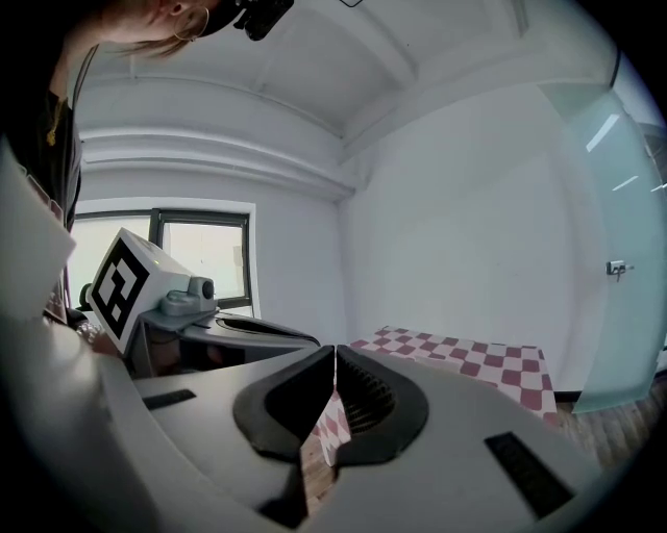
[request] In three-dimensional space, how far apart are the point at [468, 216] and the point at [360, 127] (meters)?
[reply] Estimated: 1.838 meters.
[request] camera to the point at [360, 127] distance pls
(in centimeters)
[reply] Estimated at 172.9 centimeters.
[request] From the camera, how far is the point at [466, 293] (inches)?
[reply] 38.8 inches.
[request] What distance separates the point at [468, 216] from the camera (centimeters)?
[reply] Its depth is about 94.5 centimeters.
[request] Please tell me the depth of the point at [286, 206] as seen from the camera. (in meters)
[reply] Approximately 1.512 meters.
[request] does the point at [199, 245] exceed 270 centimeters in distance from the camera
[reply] No
